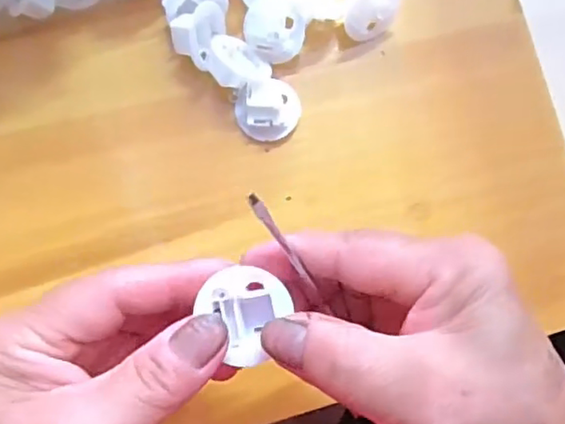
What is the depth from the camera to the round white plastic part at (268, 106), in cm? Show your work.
Edge pixels: (234, 110), (301, 110)
Actual size across the view ≈ 3.5 cm
Size in pixels = 301 − 234 = 67 px
Focal length ≈ 600 px
Distance from the camera = focal length × actual size ÷ size in pixels = 600 × 3.5 ÷ 67 = 31.3 cm
